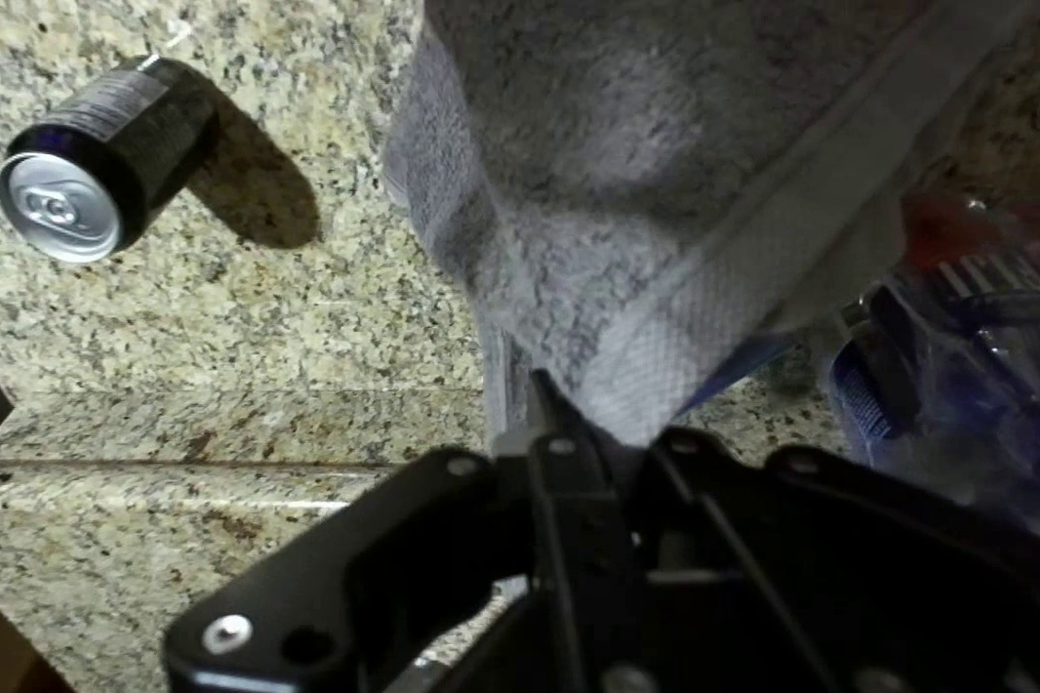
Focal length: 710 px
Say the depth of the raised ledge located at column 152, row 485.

18.7 inches.

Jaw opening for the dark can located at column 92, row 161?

2.6 inches.

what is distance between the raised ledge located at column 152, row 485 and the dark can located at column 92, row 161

9.5 inches.

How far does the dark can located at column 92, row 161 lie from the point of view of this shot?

12.3 inches.

